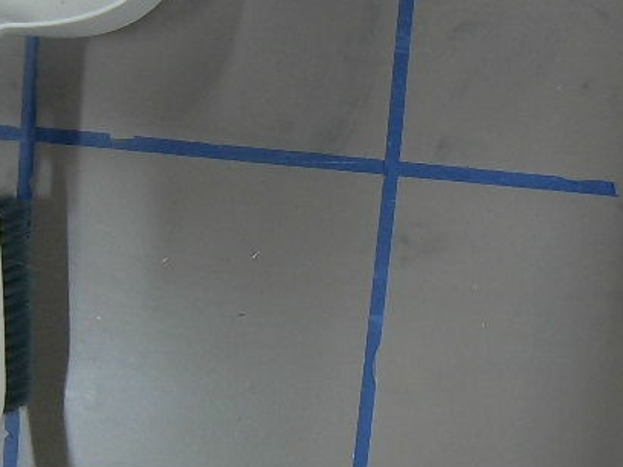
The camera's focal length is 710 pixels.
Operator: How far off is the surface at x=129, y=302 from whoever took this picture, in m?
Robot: around 0.492 m
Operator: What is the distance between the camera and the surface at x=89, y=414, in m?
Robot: around 0.496 m
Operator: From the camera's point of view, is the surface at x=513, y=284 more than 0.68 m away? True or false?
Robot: false
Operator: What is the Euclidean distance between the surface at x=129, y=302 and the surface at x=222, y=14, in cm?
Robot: around 20.2 cm
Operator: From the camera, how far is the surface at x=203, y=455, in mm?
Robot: around 493 mm
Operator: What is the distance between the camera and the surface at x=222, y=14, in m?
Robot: around 0.482 m
